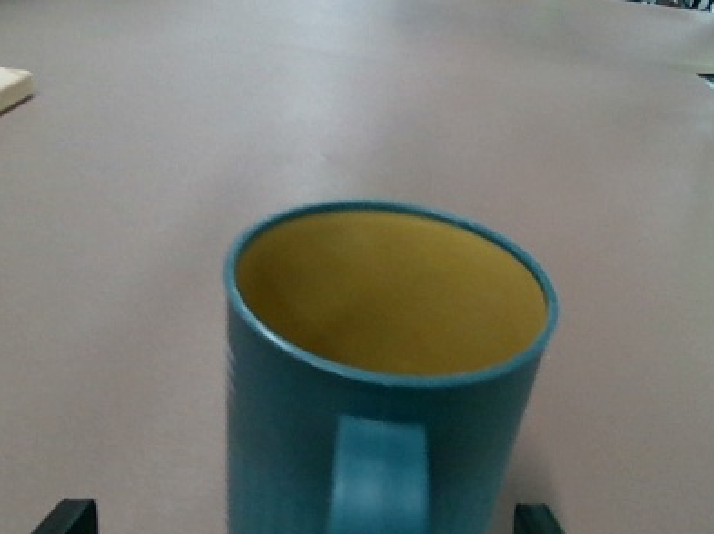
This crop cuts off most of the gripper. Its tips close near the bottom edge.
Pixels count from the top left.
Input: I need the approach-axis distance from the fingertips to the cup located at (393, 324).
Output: 0.052 m
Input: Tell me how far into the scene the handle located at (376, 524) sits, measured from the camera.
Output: 0.123 m
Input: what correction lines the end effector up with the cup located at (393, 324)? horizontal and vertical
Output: Right by 0.023 m, then up by 0.035 m
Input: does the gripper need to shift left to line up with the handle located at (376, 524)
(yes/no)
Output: No
